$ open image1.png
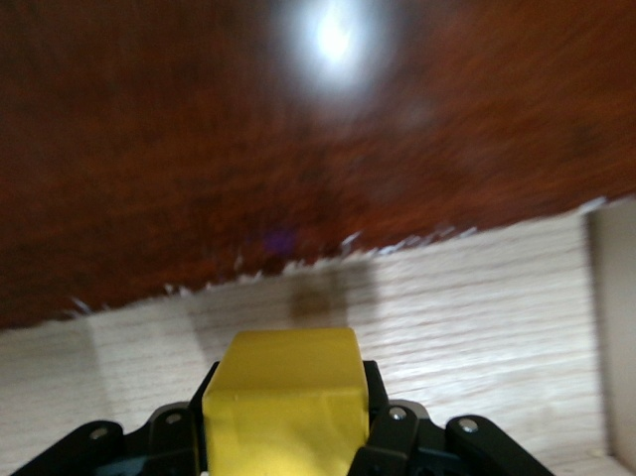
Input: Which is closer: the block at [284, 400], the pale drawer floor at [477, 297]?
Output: the block
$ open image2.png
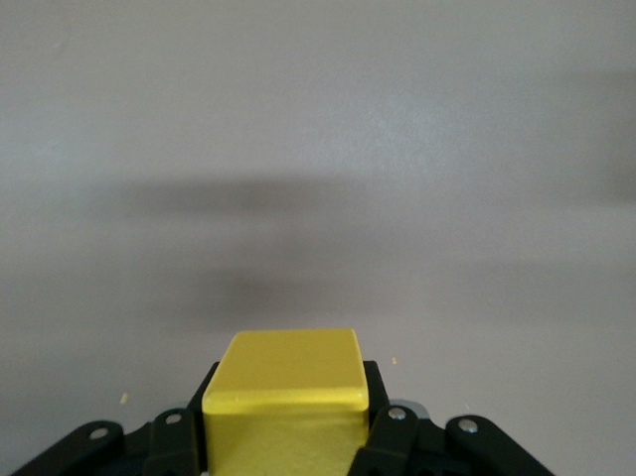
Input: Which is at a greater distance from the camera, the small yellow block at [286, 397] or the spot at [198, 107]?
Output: the spot at [198, 107]
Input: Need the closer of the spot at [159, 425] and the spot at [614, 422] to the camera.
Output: the spot at [159, 425]
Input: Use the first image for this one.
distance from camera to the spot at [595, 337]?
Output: 0.180m
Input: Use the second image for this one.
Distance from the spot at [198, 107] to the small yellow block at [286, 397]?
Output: 0.254m
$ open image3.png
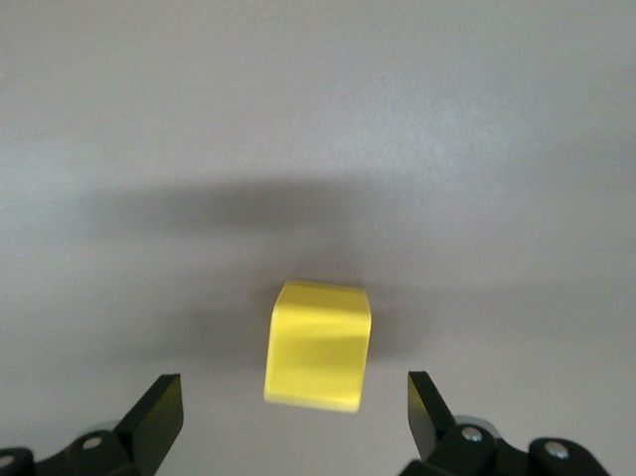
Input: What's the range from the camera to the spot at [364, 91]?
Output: 0.217m
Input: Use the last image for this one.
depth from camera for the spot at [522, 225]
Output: 0.226m
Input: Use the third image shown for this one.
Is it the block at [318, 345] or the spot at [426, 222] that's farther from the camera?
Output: the spot at [426, 222]
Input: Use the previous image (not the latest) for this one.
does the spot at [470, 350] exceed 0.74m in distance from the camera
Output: no
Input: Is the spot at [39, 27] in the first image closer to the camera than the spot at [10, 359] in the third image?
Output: yes
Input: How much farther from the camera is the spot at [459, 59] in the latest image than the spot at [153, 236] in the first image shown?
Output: 0.129m
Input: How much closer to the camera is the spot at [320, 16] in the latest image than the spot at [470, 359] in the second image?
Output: 0.126m
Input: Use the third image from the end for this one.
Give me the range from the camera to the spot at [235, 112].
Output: 0.081m
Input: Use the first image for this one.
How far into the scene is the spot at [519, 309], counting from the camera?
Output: 0.177m
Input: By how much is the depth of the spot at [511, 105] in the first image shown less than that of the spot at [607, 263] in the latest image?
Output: 0.146m
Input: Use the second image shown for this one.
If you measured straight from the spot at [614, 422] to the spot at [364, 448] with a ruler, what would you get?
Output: 0.379m
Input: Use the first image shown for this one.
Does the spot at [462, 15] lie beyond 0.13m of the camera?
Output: no
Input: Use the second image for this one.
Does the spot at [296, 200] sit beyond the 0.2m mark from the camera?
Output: yes
